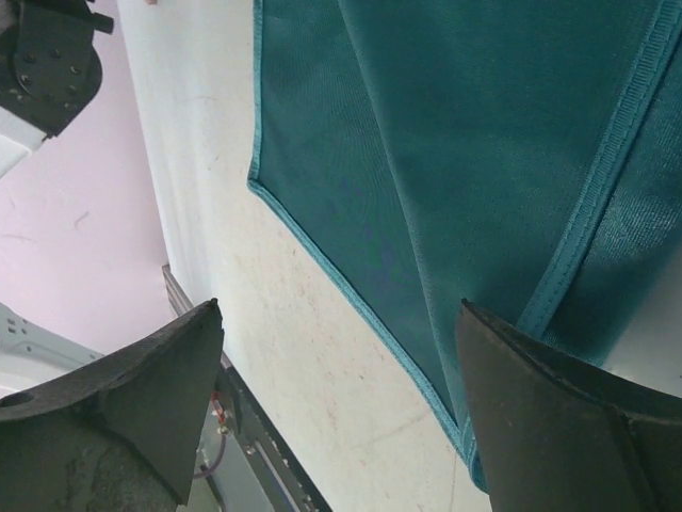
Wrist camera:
[request] Say which is nearer to the lens: the spot at pixel (x=97, y=334) or the spot at pixel (x=306, y=224).
[reply] the spot at pixel (x=306, y=224)
[request] Say whether the spot at pixel (x=359, y=366) is located less than 10 centimetres from the camera that shot this. Reply YES or NO.
[reply] NO
[request] Ranking the spot at pixel (x=103, y=469) and the spot at pixel (x=71, y=243) by distance from the camera, which comes out farther?
[reply] the spot at pixel (x=71, y=243)
